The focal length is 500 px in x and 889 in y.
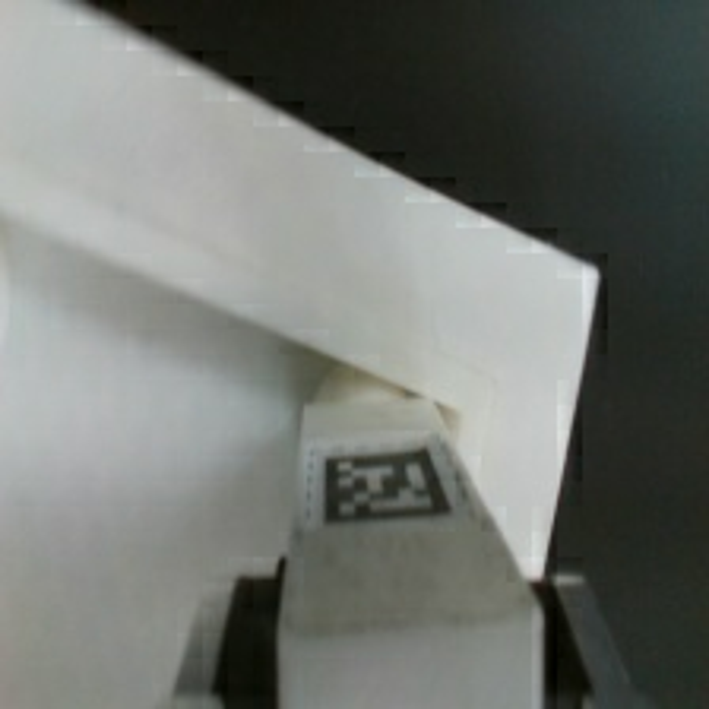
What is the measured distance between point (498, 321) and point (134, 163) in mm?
85

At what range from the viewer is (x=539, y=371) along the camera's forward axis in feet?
0.402

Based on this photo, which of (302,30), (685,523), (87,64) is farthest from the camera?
(685,523)

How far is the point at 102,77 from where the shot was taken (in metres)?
0.107

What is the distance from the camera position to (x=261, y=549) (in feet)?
0.498

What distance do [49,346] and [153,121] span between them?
59 millimetres

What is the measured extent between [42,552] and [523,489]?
0.137m

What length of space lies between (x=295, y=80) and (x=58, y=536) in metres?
0.102

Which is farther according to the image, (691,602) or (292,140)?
(691,602)

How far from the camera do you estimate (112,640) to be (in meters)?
0.152

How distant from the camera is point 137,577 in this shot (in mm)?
150

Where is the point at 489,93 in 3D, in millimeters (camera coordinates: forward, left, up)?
(141, -36, 40)

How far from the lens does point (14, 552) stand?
0.480 feet

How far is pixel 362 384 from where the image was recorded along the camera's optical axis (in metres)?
0.125

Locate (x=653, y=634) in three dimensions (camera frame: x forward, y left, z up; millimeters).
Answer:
(167, -98, -54)

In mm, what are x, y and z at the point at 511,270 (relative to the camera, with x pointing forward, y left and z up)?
(119, -36, 10)

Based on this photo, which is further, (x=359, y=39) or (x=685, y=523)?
(x=685, y=523)

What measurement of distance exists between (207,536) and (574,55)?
132 millimetres

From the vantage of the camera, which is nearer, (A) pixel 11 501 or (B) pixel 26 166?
(B) pixel 26 166

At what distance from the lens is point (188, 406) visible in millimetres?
145

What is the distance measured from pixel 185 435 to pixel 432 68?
0.092 m

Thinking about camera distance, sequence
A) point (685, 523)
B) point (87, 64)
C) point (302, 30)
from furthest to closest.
point (685, 523)
point (302, 30)
point (87, 64)

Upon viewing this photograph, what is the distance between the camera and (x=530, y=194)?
146 mm
